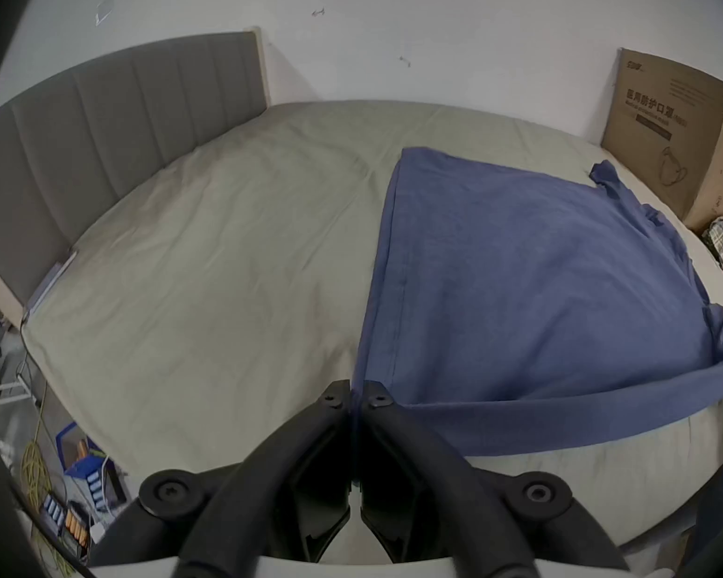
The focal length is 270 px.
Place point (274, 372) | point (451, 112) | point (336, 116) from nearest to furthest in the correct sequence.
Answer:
point (274, 372)
point (336, 116)
point (451, 112)

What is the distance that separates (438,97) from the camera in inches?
32.24

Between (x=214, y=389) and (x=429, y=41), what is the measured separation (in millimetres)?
1146

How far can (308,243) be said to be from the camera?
0.901 ft

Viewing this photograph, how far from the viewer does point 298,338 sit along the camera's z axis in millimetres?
199

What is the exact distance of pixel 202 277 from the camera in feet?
0.802

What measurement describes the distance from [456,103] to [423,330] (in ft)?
3.373

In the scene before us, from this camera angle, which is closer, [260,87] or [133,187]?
[133,187]

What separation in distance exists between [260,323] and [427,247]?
0.172m

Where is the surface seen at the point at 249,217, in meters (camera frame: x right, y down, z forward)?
(-0.145, -0.091, 0.313)

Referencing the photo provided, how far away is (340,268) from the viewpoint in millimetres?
249

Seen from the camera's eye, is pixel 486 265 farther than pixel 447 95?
No

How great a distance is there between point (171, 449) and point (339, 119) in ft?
2.546

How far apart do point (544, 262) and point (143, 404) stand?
0.391 meters

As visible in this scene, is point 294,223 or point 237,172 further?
point 237,172

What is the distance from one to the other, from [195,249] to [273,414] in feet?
0.731

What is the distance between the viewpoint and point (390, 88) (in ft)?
2.723

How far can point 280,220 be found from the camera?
0.305 meters

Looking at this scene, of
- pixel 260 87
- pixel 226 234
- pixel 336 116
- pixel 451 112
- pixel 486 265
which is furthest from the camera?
pixel 260 87

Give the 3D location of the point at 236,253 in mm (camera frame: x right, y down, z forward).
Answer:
(-137, -37, 268)

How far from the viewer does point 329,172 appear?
389 mm

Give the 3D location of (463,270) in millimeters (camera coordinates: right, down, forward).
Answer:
(95, -16, 234)

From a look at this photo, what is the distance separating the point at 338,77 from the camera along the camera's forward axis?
2.698 feet
